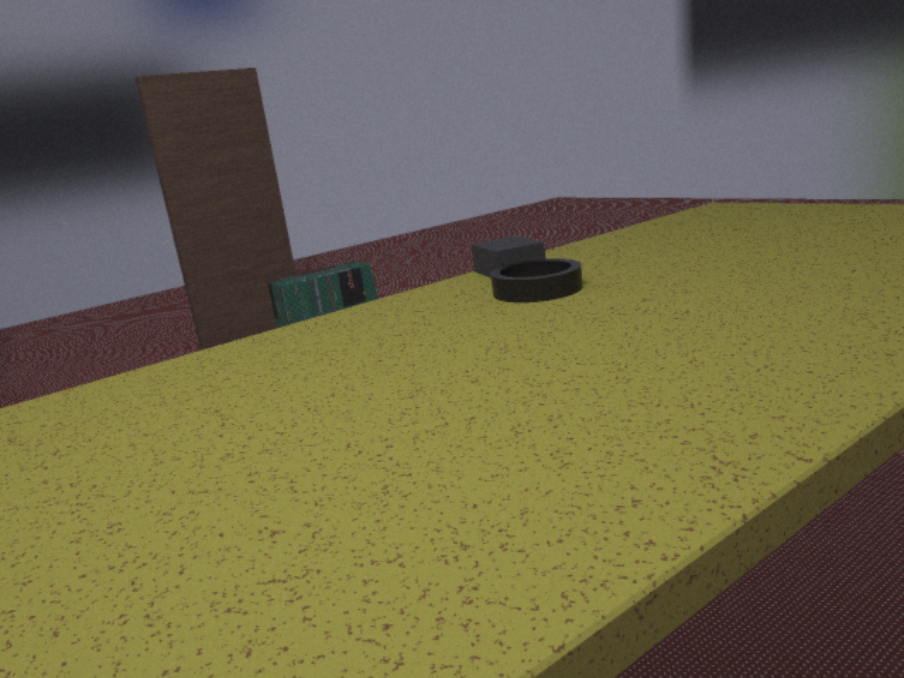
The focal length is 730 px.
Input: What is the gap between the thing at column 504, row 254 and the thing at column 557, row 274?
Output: About 0.028 metres.
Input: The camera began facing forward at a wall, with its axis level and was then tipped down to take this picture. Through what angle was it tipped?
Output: About 17°.
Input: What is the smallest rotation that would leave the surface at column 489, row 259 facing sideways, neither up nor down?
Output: About 1°.
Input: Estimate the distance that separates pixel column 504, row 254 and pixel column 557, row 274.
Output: About 0.121 metres.
